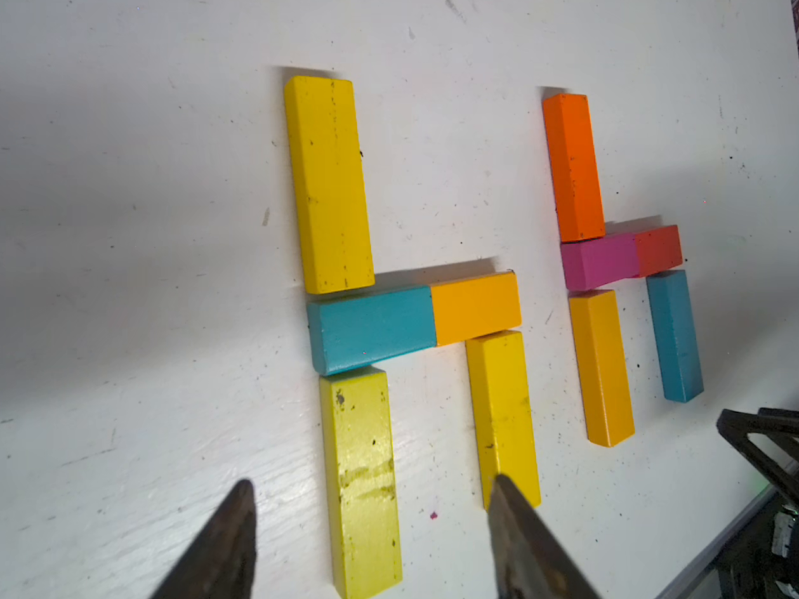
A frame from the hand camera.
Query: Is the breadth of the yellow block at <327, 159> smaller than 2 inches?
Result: yes
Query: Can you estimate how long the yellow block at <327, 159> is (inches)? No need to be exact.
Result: 4 inches
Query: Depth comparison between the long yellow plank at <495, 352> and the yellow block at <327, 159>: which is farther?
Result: the long yellow plank
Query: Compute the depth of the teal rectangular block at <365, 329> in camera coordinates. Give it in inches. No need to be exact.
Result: 8 inches
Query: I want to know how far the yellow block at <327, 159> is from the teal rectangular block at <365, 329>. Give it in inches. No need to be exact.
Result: 3 inches
